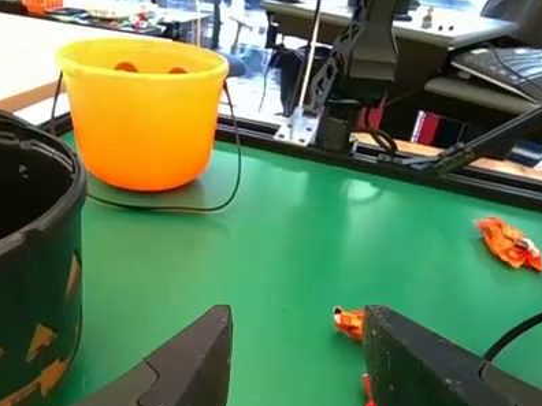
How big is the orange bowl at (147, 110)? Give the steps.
Real size ≈ 14.9 cm
Edge pixels: (71, 114), (218, 114)
Apparent size = 218 − 71 = 147 px
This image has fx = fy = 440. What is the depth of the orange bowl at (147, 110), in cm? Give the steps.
Depth = focal length × real size ÷ apparent size = 440 × 14.9 ÷ 147 = 44.6 cm
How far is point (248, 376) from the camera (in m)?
0.302
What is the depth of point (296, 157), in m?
0.621
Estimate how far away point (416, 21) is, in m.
0.903
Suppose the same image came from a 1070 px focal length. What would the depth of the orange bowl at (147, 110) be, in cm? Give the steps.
Depth = focal length × real size ÷ apparent size = 1070 × 14.9 ÷ 147 = 108.5 cm
